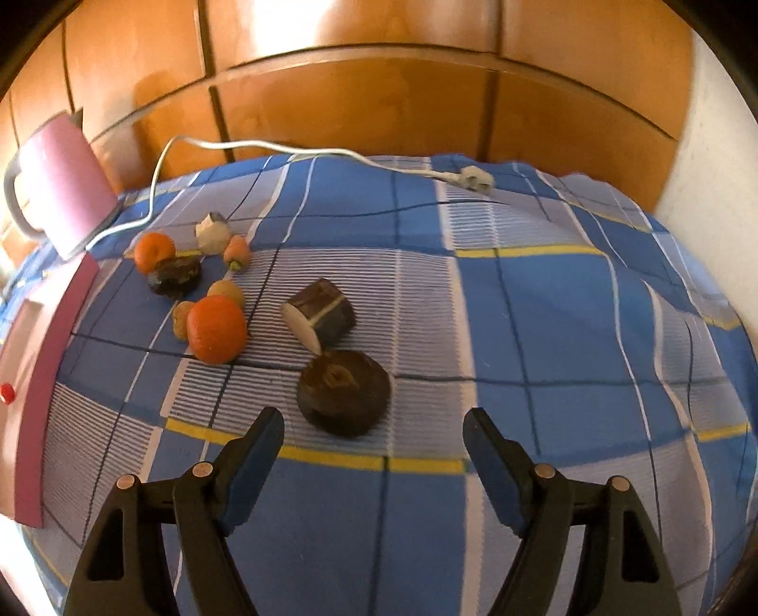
How wide is the dark brown round fruit at (x=343, y=388) from the gripper's point of view? Tell me briefly.
=> Roughly 4.2 cm.
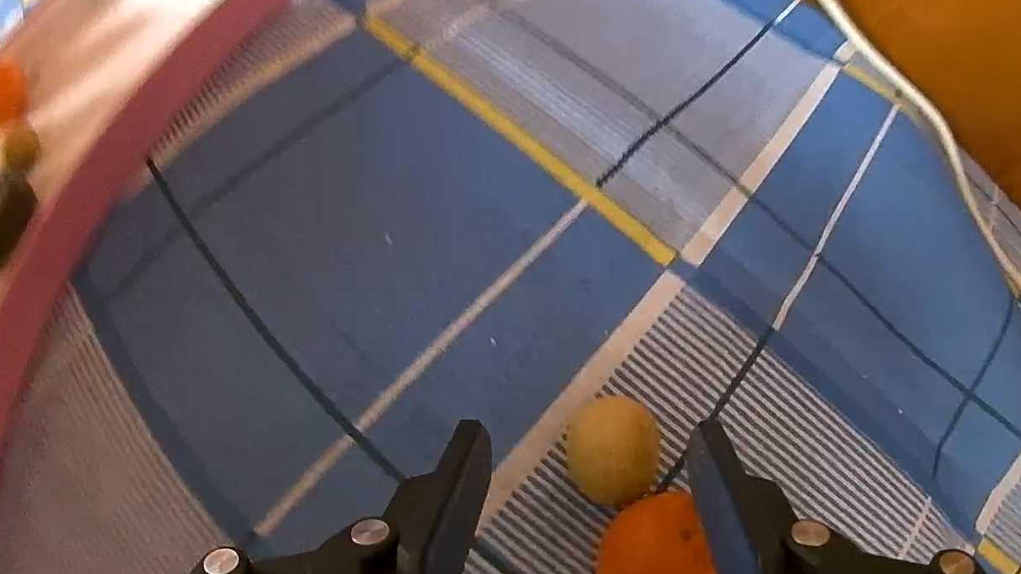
How wide is the pale fruit at (x=610, y=434) from the gripper's point of view? Tell me briefly.
=> Roughly 2.4 cm.
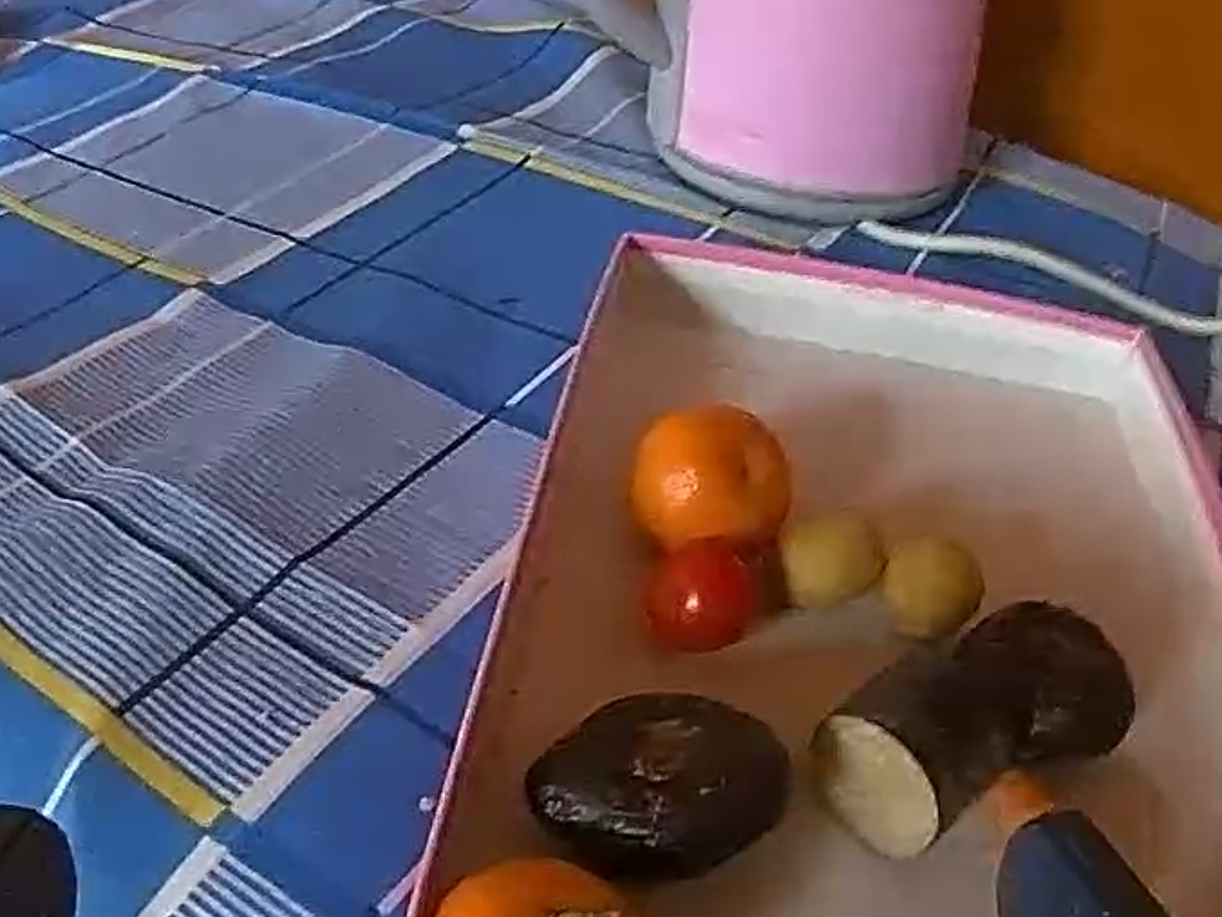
How wide is the red tomato at (x=707, y=585) from the gripper's point of view? Tell me briefly.
=> Roughly 2.8 cm.
